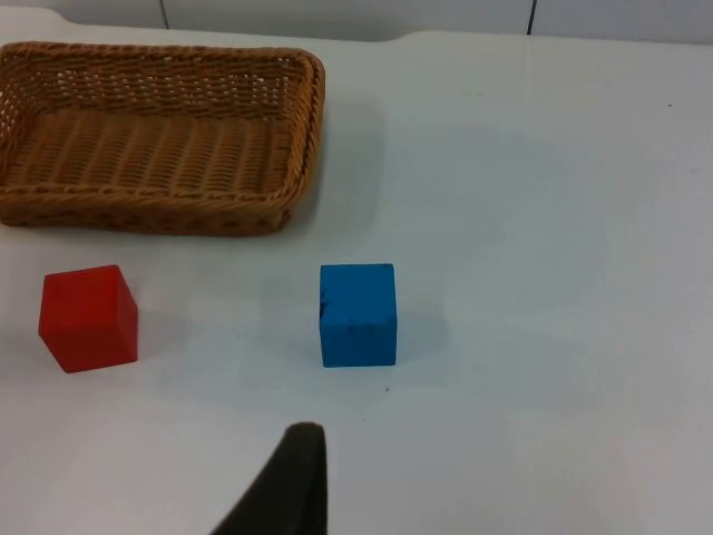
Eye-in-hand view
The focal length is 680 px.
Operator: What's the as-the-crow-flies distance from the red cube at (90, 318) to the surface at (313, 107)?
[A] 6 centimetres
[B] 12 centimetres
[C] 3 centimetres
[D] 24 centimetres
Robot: D
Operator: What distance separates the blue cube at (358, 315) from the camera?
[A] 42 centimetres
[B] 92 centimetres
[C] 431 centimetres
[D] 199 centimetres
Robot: A
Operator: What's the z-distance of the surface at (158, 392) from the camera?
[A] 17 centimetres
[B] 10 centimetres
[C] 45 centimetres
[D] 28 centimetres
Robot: C
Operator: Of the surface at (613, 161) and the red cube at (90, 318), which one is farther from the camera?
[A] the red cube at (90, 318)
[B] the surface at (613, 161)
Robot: B
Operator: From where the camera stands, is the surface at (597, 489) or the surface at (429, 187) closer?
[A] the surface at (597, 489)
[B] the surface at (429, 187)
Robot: A
